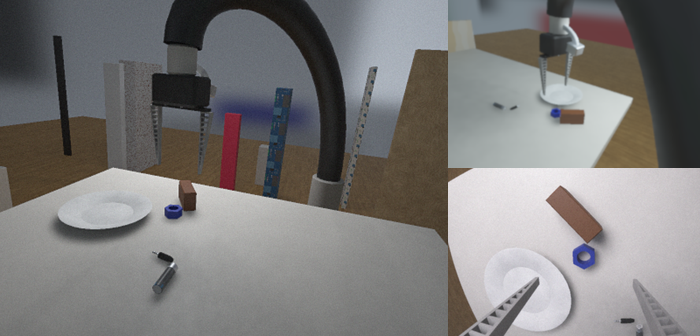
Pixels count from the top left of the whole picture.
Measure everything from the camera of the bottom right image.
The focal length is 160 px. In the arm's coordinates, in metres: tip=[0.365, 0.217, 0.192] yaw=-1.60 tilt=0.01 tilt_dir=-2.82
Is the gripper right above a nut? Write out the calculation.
Nut: pixel (580, 262)
Where the gripper would land: (589, 253)
Error right in the image ≈ -0.013 m
Error up in the image ≈ -0.011 m
Image right, in the arm's axes = (cos(yaw), sin(yaw)) = (cos(-1.60), sin(-1.60)) = (-0.029, -1.000)
Image up, in the arm's axes = (-sin(yaw), cos(yaw)) = (1.000, -0.029)
Move = error right * image right + error up * image up = -0.013 * (-0.029, -1.000) + (-0.011) * (1.000, -0.029) = (-0.011, 0.013) m
Goal = tip + move = (0.365, 0.217) + (-0.011, 0.013) = (0.354, 0.230) m
Distance to move = sqrt((-0.011)^2 + 0.013^2) = 0.017 m
Lined up (within 0.02 m)? 0.017 < 0.02, so yes
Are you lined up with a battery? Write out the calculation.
Battery: pixel (639, 334)
Where the gripper would land: (589, 253)
Error right in the image ≈ 0.098 m
Error up in the image ≈ -0.160 m
Image right, in the arm's axes = (cos(yaw), sin(yaw)) = (cos(-1.60), sin(-1.60)) = (-0.029, -1.000)
Image up, in the arm's axes = (-sin(yaw), cos(yaw)) = (1.000, -0.029)
Move = error right * image right + error up * image up = 0.098 * (-0.029, -1.000) + (-0.160) * (1.000, -0.029) = (-0.163, -0.093) m
Goal = tip + move = (0.365, 0.217) + (-0.163, -0.093) = (0.202, 0.124) m
Distance to move = sqrt((-0.163)^2 + (-0.093)^2) = 0.188 m
Lined up (within 0.02 m)? 0.188 >= 0.02, so no
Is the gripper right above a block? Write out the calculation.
Block: pixel (574, 214)
Where the gripper would land: (589, 253)
Error right in the image ≈ -0.016 m
Error up in the image ≈ 0.062 m
Image right, in the arm's axes = (cos(yaw), sin(yaw)) = (cos(-1.60), sin(-1.60)) = (-0.029, -1.000)
Image up, in the arm's axes = (-sin(yaw), cos(yaw)) = (1.000, -0.029)
Move = error right * image right + error up * image up = -0.016 * (-0.029, -1.000) + 0.062 * (1.000, -0.029) = (0.062, 0.014) m
Goal = tip + move = (0.365, 0.217) + (0.062, 0.014) = (0.427, 0.231) m
Distance to move = sqrt(0.062^2 + 0.014^2) = 0.064 m
Lined up (within 0.02 m)? 0.064 >= 0.02, so no
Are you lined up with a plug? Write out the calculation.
Plug: pixel (625, 320)
Where the gripper would land: (589, 253)
Error right in the image ≈ 0.067 m
Error up in the image ≈ -0.127 m
Image right, in the arm's axes = (cos(yaw), sin(yaw)) = (cos(-1.60), sin(-1.60)) = (-0.029, -1.000)
Image up, in the arm's axes = (-sin(yaw), cos(yaw)) = (1.000, -0.029)
Move = error right * image right + error up * image up = 0.067 * (-0.029, -1.000) + (-0.127) * (1.000, -0.029) = (-0.129, -0.063) m
Goal = tip + move = (0.365, 0.217) + (-0.129, -0.063) = (0.236, 0.154) m
Distance to move = sqrt((-0.129)^2 + (-0.063)^2) = 0.144 m
Lined up (within 0.02 m)? 0.144 >= 0.02, so no
